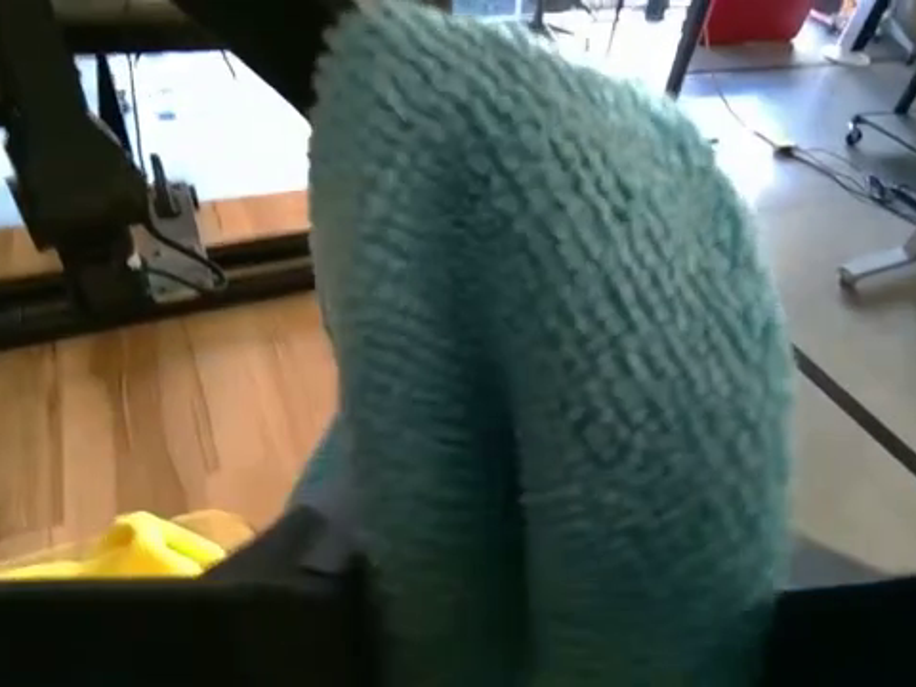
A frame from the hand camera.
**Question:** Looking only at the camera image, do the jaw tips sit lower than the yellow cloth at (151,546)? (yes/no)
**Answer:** No.

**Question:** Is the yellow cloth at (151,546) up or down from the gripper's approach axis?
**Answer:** Down.

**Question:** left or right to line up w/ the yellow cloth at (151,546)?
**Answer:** Left.

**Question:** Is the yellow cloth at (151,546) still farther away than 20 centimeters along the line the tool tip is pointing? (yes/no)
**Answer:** No.

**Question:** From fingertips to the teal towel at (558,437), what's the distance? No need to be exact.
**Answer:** 2 inches.

